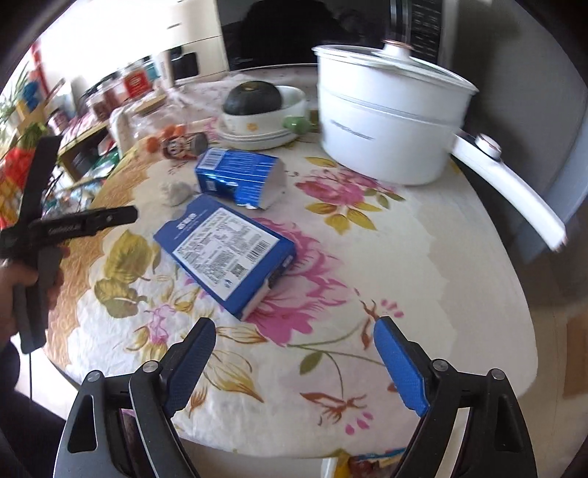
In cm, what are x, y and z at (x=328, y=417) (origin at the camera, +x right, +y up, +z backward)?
(2.7, -13.1, -15.3)

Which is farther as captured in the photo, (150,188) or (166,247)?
(150,188)

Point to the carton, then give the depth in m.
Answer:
(241, 177), 0.259 m

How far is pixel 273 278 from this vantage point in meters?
0.212

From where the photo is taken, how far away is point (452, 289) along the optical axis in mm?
205

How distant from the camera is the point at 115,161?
0.587 metres

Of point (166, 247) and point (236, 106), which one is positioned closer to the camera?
point (166, 247)

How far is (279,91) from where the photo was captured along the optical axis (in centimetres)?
31.5

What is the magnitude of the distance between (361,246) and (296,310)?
0.101 m

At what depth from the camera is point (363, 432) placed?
0.465 ft

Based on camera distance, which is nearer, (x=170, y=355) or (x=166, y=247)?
(x=170, y=355)

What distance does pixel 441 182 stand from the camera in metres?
0.300

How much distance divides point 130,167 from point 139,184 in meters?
0.116

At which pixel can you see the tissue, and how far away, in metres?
(175,192), 0.287 metres

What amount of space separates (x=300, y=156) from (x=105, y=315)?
37.4 cm

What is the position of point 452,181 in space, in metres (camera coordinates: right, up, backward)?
(0.269, 0.133, -0.301)

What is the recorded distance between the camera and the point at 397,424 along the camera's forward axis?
0.465 feet

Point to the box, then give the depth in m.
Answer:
(226, 254), 0.216 m

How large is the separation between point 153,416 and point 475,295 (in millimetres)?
293

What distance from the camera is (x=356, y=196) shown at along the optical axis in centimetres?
28.7
